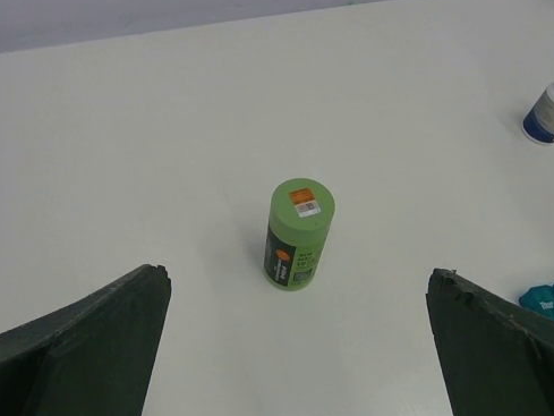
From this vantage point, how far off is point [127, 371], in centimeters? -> I'd estimate 11.7 centimeters.
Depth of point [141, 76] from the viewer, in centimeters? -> About 56.6 centimeters from the camera.
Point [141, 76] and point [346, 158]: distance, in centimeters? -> Around 27.4 centimeters.
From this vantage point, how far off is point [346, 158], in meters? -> That's 0.508 meters.
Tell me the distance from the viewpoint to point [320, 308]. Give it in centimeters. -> It's 39.9 centimeters away.
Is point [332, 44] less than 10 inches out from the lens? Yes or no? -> No.
